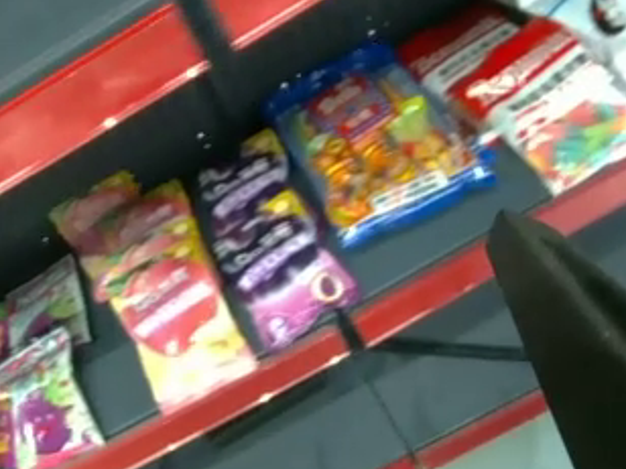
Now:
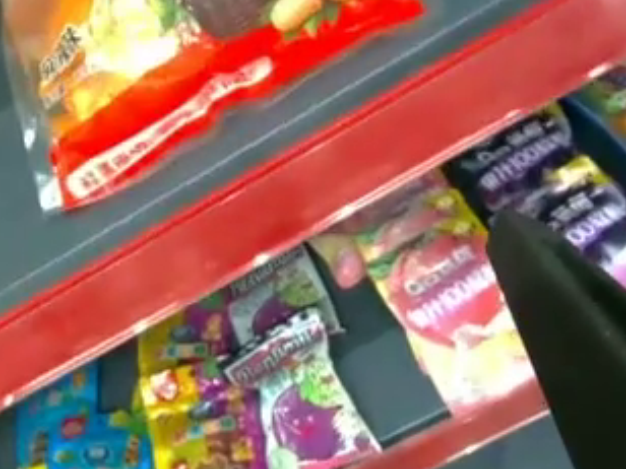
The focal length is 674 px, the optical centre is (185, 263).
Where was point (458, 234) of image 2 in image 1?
[178, 258]
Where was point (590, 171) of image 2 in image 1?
[292, 203]
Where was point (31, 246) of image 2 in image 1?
out of view
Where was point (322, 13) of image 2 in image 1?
out of view
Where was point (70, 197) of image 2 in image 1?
out of view
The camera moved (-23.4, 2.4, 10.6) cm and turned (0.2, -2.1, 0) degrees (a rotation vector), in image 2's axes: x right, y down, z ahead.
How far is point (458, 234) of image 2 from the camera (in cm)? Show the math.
In image 1: (178, 258)
Lens distortion: small
Corrected for the turn = (178, 258) rotated by (-0.2, 2.1, 0) degrees = (203, 260)
Parallax in x = 203 - 458 = -255 px
Pixels from centre = 203 - 185 = 18 px
Depth = (focal length * move right - pixels from centre * move ahead) / parallax = (674 * (-23.4) - 18 * 10.6) / (-255) = (-15771.6 - 190.8) / (-255) = -15962.4 / (-255) = 62.6 cm
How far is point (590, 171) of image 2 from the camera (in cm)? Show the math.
In image 1: (292, 203)
Lens distortion: small
Corrected for the turn = (292, 203) rotated by (-0.2, 2.1, 0) degrees = (317, 205)
Parallax in x = 317 - 590 = -273 px
Pixels from centre = 317 - 185 = 132 px
Depth = (focal length * move right - pixels from centre * move ahead) / parallax = (674 * (-23.4) - 132 * 10.6) / (-273) = (-15771.6 - 1399.2) / (-273) = -17170.8 / (-273) = 62.9 cm
